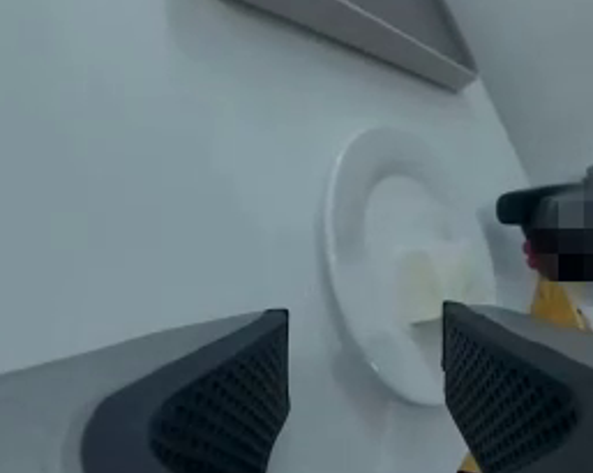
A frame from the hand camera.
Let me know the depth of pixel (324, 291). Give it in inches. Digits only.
6.3
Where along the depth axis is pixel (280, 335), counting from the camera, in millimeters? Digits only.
98
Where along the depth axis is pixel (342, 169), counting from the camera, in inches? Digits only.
6.9
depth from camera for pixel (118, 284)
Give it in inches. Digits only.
4.2
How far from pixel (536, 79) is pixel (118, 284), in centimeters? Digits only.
63.2
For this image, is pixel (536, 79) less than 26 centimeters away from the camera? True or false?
false
